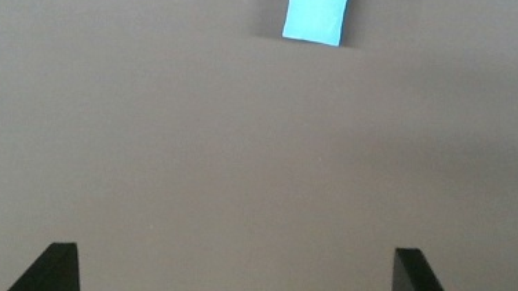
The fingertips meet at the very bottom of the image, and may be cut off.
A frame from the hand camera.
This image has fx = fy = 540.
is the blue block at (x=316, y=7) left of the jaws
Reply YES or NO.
NO.
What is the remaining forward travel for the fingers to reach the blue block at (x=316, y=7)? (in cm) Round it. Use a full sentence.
Counting only the direction the gripper points, the blue block at (x=316, y=7) is ahead of the jaw tips by 41 cm.
